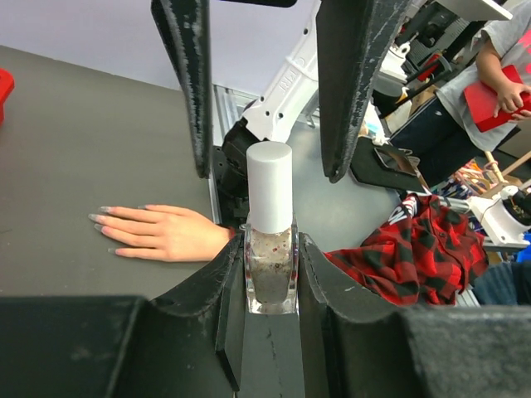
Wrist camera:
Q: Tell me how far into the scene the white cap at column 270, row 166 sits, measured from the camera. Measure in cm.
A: 10 centimeters.
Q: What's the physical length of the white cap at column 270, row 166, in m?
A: 0.03 meters.
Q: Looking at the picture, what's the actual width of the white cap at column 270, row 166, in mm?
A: 15 millimeters.
